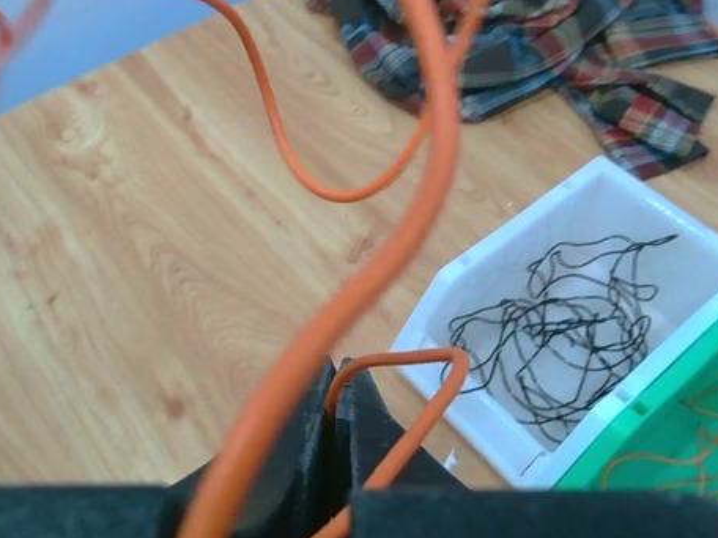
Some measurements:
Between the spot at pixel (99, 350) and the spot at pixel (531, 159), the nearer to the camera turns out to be the spot at pixel (99, 350).
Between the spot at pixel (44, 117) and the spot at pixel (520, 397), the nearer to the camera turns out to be the spot at pixel (520, 397).
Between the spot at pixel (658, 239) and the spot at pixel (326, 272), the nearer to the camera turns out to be the spot at pixel (658, 239).
